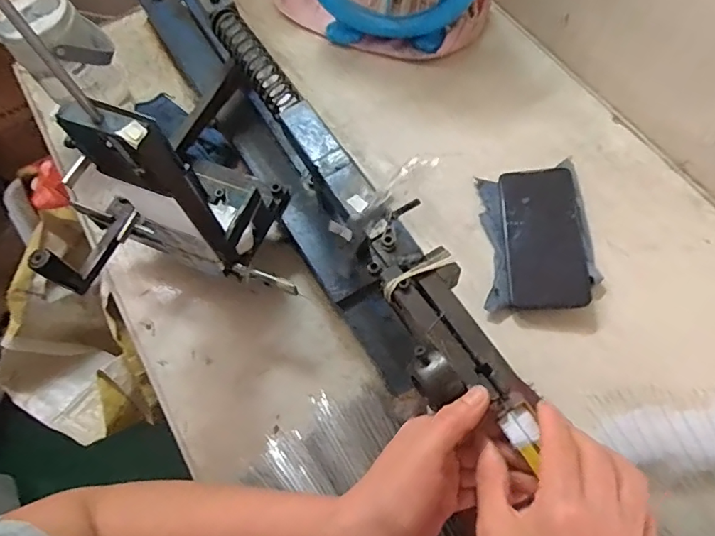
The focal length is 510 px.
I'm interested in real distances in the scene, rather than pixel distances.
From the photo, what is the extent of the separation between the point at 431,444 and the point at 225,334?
1.022ft

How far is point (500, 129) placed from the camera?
0.620m

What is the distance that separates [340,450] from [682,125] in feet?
1.629

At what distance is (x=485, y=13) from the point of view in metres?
0.683

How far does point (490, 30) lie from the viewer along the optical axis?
685mm

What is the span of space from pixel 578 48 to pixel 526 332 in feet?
1.198

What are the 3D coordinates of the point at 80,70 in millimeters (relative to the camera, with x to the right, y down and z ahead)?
(-306, -218, 568)

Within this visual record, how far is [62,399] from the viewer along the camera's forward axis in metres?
0.642

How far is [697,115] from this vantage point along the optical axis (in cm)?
53.1

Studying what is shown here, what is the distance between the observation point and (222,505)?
32.9cm

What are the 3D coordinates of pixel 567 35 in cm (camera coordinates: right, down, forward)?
(25.9, -28.6, 62.8)

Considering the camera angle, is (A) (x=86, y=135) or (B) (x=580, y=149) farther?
(B) (x=580, y=149)

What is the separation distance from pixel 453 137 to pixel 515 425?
396 mm

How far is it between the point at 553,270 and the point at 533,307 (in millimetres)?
42

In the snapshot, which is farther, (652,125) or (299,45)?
(299,45)

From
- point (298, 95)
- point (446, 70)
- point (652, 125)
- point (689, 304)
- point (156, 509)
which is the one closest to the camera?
point (156, 509)

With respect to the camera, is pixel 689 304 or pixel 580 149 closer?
pixel 689 304

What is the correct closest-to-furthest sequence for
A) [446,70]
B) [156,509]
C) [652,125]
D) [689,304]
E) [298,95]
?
[156,509] → [298,95] → [689,304] → [652,125] → [446,70]

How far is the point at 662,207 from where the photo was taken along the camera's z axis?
56.3 cm

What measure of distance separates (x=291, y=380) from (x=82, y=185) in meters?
0.398

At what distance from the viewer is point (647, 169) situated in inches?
23.10

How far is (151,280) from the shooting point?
57.3 centimetres

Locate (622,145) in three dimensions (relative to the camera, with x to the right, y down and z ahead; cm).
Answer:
(31.4, -14.4, 60.2)
